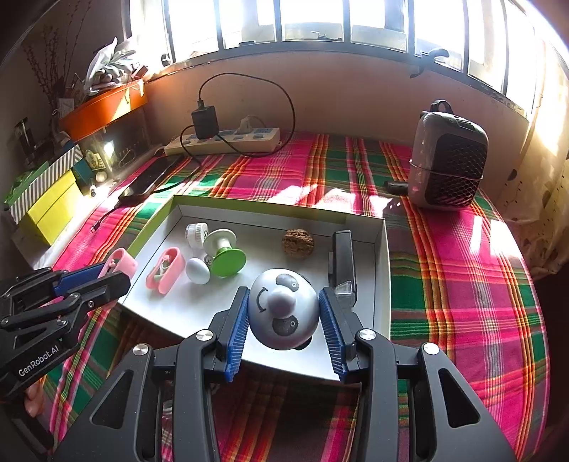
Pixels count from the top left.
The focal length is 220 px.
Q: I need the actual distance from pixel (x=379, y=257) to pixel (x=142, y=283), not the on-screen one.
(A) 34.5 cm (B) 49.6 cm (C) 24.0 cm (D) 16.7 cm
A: (C) 24.0 cm
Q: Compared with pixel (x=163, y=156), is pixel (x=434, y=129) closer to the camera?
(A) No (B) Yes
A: (B) Yes
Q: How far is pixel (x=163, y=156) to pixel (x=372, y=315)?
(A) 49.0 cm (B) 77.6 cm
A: (A) 49.0 cm
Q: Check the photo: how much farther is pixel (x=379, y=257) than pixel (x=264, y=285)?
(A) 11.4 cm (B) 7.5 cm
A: (B) 7.5 cm
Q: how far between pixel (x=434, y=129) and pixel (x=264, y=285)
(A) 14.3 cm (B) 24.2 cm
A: (B) 24.2 cm
